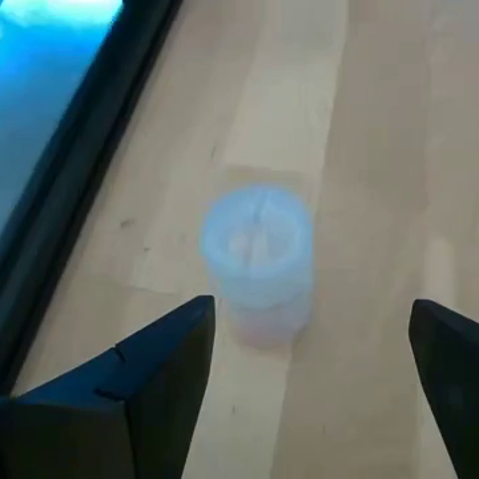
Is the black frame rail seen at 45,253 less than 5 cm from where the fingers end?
no
